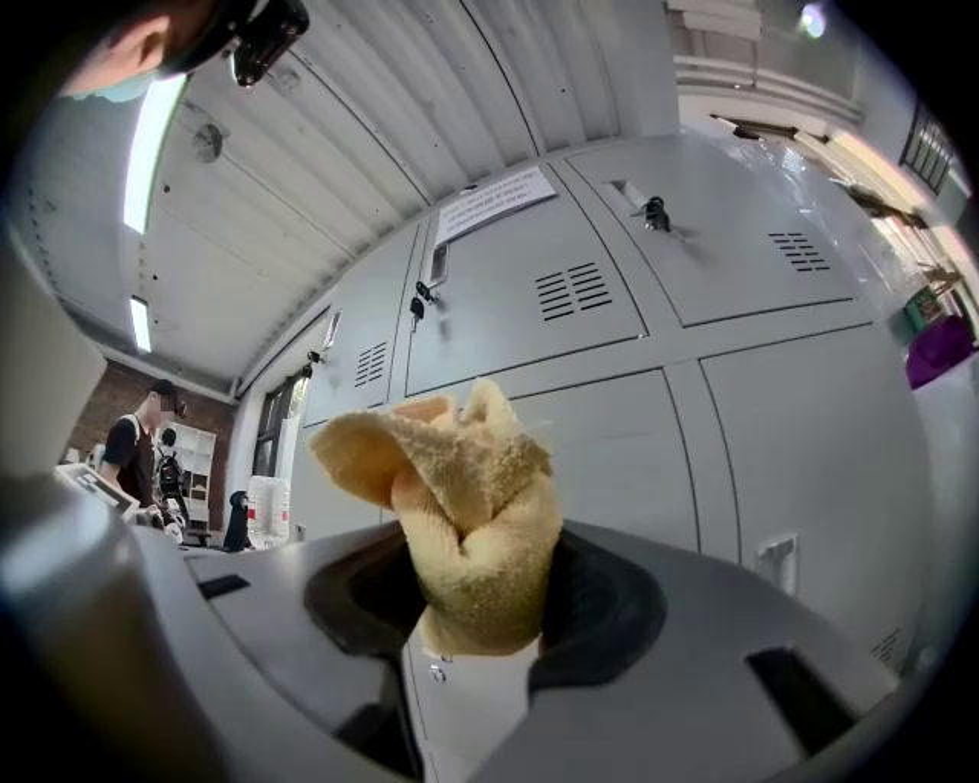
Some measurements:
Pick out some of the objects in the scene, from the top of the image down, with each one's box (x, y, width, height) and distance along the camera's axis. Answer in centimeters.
- gray metal locker: [407, 165, 239, 230], 23.5 cm
- white paper sign: [434, 167, 121, 79], 31.5 cm
- gray metal locker: [303, 223, 116, 204], 33.6 cm
- gray metal locker: [514, 372, 184, 179], 15.4 cm
- gray metal locker: [291, 427, 90, 113], 28.5 cm

